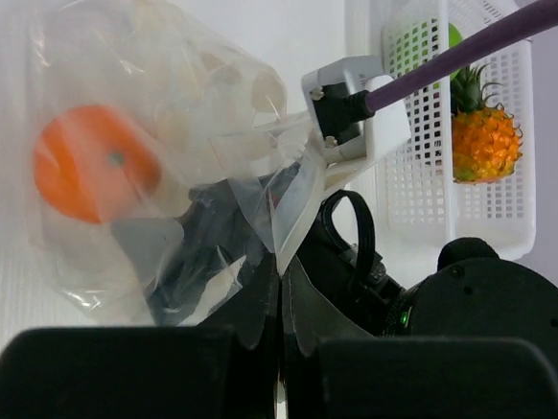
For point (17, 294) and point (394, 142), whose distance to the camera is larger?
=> point (17, 294)
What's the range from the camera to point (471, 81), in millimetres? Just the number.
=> 525
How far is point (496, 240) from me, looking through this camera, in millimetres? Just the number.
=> 544
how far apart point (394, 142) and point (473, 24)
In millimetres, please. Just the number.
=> 498
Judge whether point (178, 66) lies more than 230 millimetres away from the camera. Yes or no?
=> Yes
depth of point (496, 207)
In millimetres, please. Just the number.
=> 578
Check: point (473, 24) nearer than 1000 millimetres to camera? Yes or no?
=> Yes
